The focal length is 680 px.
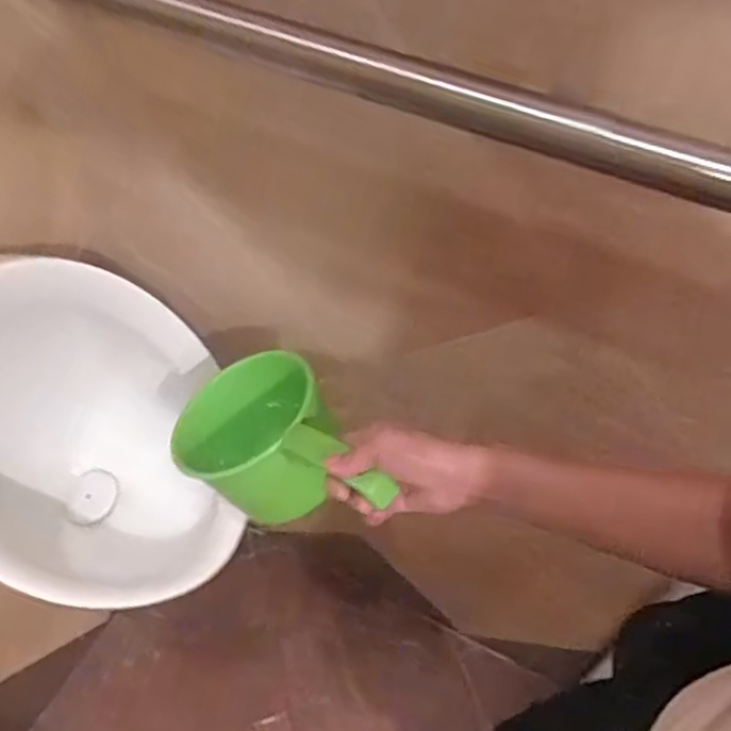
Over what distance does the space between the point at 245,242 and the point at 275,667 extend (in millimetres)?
821

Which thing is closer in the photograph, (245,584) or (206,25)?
(206,25)

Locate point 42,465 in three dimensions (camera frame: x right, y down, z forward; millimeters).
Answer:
(-400, 124, 843)

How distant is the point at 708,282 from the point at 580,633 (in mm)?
702

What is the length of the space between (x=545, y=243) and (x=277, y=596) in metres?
0.95

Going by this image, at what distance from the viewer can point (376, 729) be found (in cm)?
114.0

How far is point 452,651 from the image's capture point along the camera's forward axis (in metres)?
1.20

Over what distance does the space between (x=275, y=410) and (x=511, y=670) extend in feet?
2.54

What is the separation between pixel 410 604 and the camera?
4.107 feet

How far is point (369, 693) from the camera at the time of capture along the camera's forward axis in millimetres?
1178

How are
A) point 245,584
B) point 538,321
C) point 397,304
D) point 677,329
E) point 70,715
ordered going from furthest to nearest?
point 245,584, point 70,715, point 397,304, point 538,321, point 677,329

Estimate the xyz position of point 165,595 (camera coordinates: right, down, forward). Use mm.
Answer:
(-216, 249, 728)

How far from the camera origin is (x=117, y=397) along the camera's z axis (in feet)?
2.67

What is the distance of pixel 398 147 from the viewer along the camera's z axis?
52.5 cm

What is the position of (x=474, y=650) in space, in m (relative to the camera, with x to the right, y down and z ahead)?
(0.196, 0.515, 1.200)

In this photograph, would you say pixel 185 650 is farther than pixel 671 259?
Yes

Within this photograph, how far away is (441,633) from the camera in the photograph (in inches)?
48.13

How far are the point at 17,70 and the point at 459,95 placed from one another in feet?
1.64

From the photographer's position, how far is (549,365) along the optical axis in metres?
0.63

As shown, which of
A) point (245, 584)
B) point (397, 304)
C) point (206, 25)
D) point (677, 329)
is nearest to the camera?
point (206, 25)

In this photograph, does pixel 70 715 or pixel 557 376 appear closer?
pixel 557 376

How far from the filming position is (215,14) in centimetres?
45.1

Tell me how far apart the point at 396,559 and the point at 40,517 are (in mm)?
522
